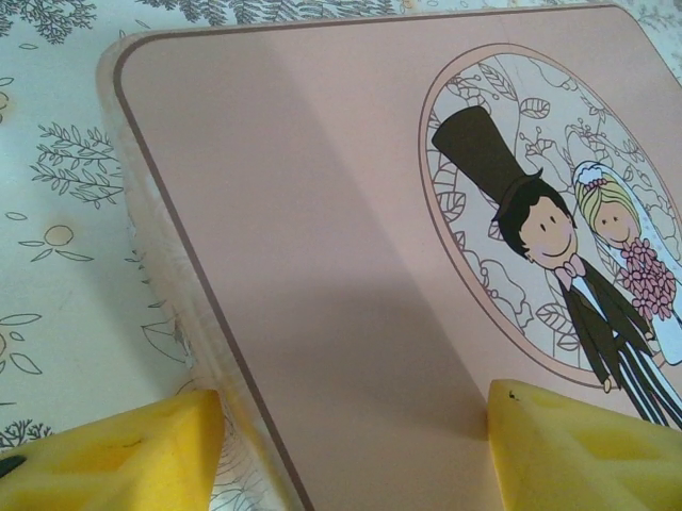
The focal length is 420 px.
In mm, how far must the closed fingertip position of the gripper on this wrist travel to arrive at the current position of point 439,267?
41

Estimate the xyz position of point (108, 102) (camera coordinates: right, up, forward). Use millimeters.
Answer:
(-51, 33, 89)

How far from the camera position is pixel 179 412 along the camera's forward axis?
0.260ft

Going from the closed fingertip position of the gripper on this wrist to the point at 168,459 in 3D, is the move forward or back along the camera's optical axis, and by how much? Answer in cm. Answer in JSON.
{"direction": "back", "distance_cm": 2.4}

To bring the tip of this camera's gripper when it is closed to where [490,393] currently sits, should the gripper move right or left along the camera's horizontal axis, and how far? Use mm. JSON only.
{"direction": "right", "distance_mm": 30}

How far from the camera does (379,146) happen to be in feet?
0.371

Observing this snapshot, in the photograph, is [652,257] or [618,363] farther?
[652,257]

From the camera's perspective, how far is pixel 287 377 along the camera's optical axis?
8.3 centimetres

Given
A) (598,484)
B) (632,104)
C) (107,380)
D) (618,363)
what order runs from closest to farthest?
(598,484) < (618,363) < (107,380) < (632,104)

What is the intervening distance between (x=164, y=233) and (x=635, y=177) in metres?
0.163

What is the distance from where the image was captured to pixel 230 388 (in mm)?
80

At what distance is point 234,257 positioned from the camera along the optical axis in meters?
0.088

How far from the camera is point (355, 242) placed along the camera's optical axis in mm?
100

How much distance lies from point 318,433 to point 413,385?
0.024m

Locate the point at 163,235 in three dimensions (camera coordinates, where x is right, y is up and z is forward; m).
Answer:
(-0.037, 0.004, 0.084)

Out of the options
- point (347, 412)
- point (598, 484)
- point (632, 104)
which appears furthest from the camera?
point (632, 104)

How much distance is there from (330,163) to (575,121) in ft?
0.338

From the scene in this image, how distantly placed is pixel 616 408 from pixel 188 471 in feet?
0.359

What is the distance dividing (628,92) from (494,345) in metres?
0.139

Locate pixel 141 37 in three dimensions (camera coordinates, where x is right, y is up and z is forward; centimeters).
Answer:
(-4.8, 5.1, 9.6)

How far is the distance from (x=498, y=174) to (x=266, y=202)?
73mm

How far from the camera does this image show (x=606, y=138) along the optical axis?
155 millimetres

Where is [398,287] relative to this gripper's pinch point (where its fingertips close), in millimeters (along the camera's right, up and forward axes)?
(11, 27, 6)

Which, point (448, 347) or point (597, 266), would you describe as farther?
point (597, 266)

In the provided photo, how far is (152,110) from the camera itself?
0.091m

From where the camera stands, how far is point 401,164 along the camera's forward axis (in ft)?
0.373

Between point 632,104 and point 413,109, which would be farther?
point 632,104
